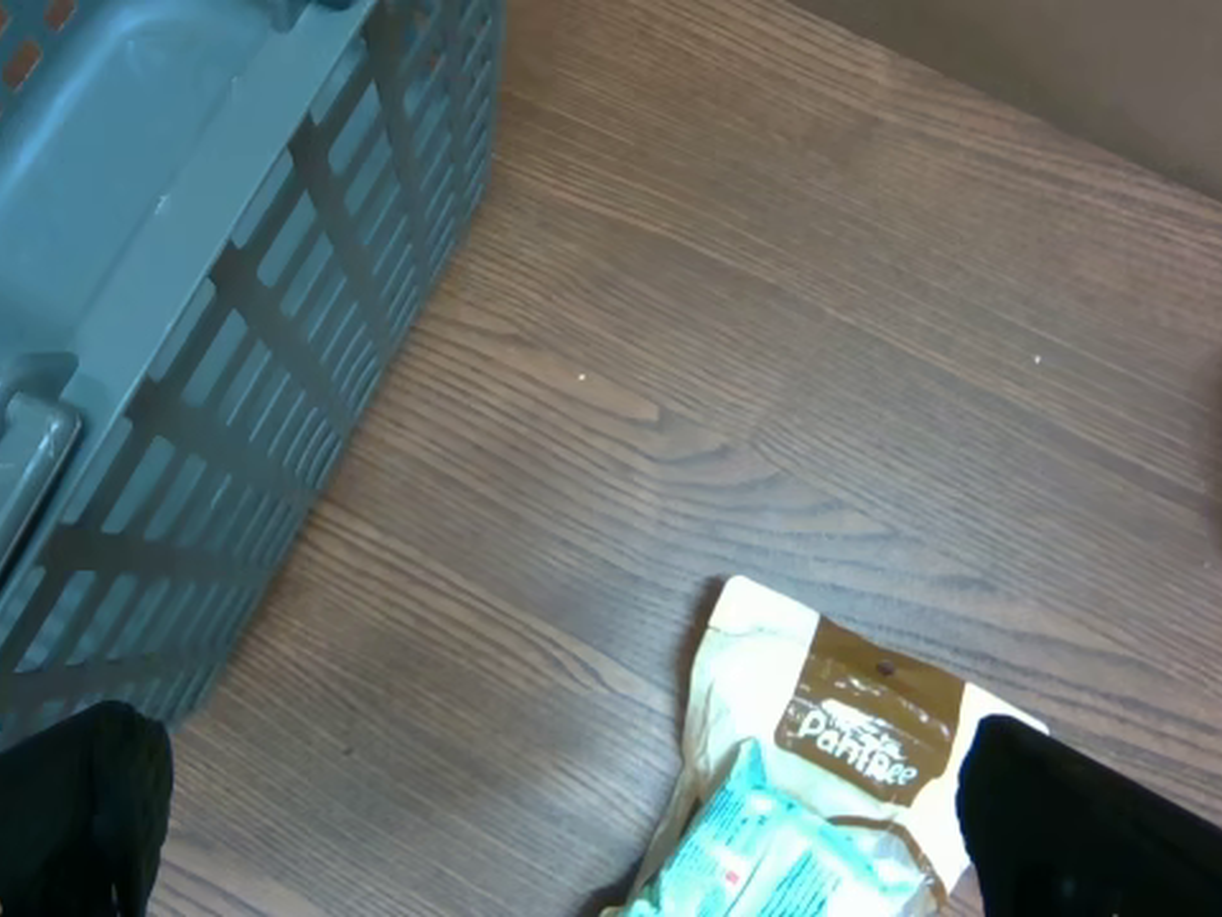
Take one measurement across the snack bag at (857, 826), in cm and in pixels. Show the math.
Real size ≈ 12.8 cm
Edge pixels: (684, 746), (961, 875)
Apparent size = √((961 - 684)² + (875 - 746)²) = 306 px
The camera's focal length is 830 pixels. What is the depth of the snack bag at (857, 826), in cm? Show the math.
Depth = focal length × real size / apparent size = 830 × 12.8 / 306 = 34.7 cm
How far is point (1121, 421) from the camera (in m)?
0.425
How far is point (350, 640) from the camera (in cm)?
39.8
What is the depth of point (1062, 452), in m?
0.421
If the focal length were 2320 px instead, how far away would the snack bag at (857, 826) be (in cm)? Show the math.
Depth = focal length × real size / apparent size = 2320 × 12.8 / 306 = 97.0 cm
